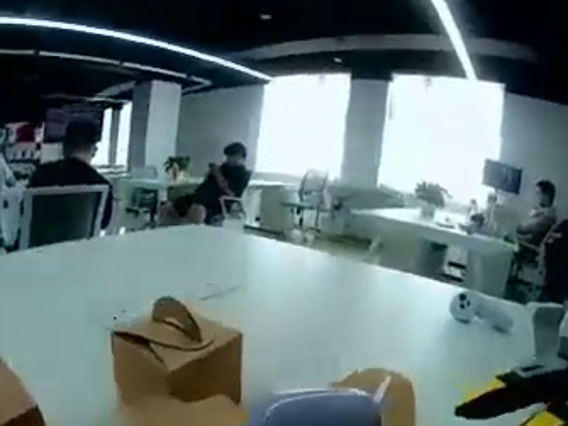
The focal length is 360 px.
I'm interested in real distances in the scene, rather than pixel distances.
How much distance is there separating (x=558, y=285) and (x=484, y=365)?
350.7cm

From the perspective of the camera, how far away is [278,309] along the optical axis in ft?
2.000

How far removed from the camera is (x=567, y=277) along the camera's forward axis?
280.9 centimetres

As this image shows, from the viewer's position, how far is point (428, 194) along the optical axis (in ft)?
9.706

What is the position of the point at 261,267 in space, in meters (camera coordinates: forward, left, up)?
(0.864, 0.054, -0.132)

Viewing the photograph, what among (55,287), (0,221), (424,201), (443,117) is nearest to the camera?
(55,287)

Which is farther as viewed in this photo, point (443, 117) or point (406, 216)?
point (443, 117)

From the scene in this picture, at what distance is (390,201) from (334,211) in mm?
725

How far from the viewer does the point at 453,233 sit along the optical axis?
2015mm

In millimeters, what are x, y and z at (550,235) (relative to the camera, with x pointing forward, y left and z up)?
(2934, -2709, -106)

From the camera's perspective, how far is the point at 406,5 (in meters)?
2.913

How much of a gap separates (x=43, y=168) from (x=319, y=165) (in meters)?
3.849

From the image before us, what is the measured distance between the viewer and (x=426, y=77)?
13.295 ft

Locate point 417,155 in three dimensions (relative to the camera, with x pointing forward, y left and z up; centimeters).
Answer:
(417.8, -162.8, 75.2)

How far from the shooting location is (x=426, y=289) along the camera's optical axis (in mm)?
802

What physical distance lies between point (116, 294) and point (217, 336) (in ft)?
1.218

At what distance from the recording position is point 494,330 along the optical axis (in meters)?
0.579

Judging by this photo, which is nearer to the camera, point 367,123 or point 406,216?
point 406,216

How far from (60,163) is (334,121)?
3.834 m

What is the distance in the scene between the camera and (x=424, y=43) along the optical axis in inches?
139.55

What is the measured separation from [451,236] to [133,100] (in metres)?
5.332

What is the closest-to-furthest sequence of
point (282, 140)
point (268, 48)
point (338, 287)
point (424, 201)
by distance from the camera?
point (338, 287), point (424, 201), point (268, 48), point (282, 140)

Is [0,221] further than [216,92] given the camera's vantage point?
No
